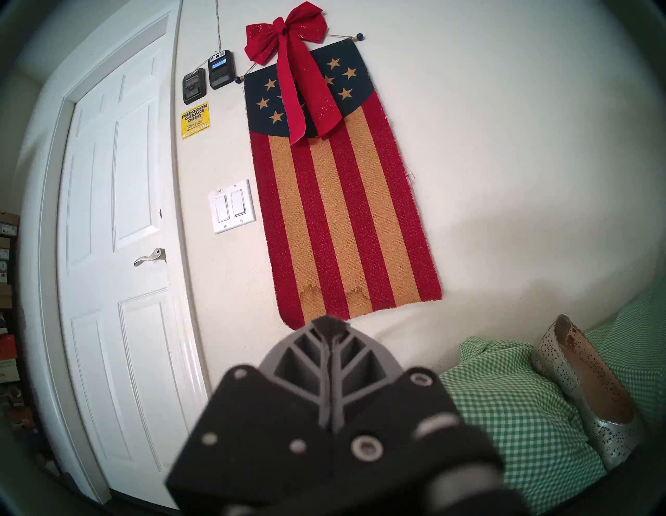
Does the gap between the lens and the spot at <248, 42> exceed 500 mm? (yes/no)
yes
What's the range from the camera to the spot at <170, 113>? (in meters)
0.700
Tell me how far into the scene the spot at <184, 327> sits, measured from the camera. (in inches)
23.8
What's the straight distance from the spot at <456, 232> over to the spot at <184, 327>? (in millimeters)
679
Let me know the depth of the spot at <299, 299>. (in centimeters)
54.4
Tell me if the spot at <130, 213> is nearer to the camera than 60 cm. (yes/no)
no
